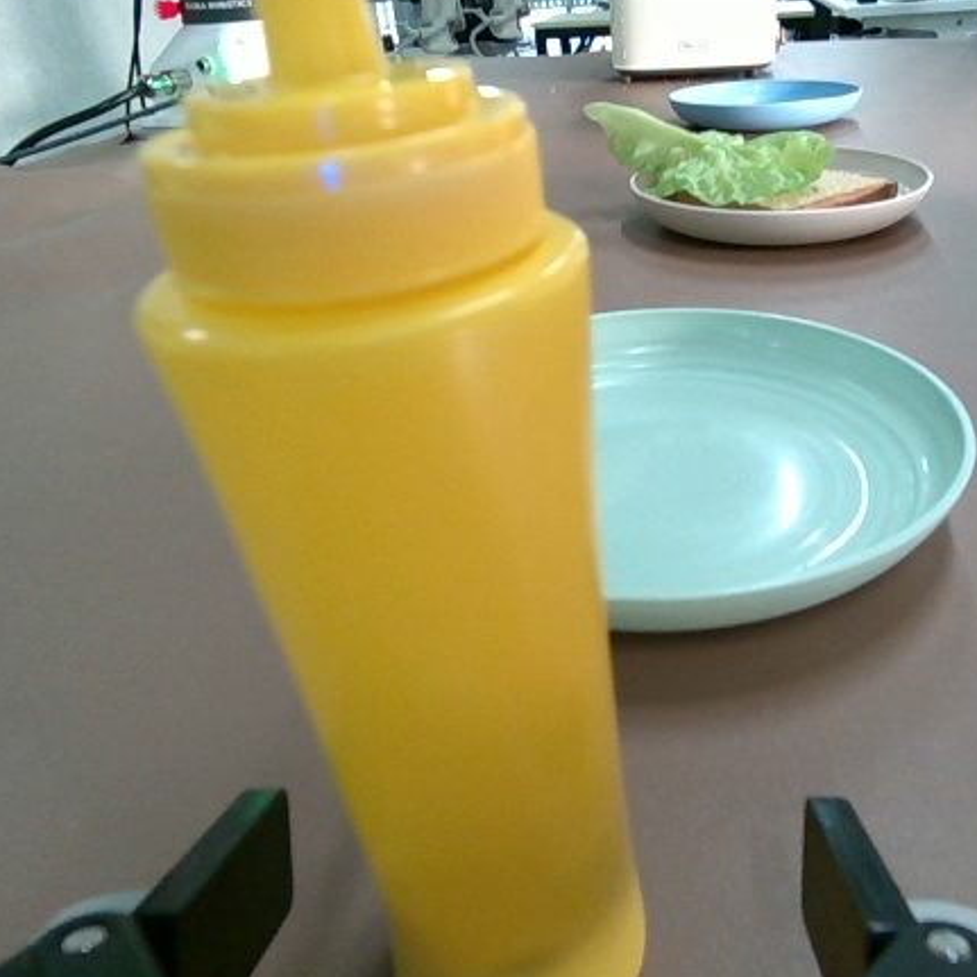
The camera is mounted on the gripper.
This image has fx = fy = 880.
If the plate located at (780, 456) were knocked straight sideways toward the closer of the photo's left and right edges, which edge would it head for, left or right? right
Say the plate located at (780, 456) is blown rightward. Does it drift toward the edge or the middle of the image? the edge
